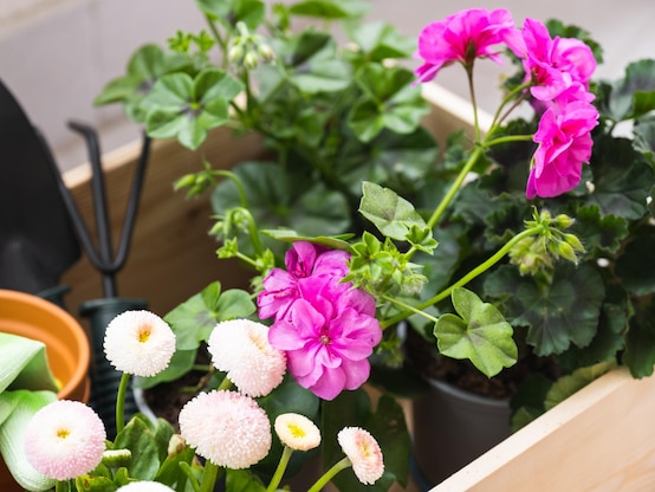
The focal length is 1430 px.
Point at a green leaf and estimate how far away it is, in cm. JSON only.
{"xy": [284, 202], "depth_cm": 93.6}
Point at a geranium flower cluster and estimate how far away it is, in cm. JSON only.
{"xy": [544, 85], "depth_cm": 74.1}
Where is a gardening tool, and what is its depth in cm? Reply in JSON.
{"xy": [105, 269], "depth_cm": 89.7}
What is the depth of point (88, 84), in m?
1.10
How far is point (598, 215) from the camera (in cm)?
77.3
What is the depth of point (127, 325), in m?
0.67
